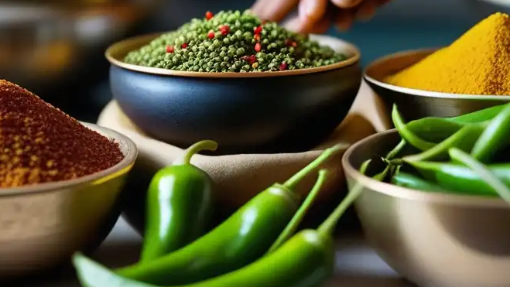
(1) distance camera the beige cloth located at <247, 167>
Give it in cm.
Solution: I'd estimate 83.6 centimetres.
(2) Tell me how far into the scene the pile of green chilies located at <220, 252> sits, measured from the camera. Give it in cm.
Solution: Maybe 76.5 centimetres.
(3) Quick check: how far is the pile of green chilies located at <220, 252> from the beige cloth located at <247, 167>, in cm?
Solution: ~8.2 centimetres
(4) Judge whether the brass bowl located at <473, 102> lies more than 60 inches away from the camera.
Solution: no
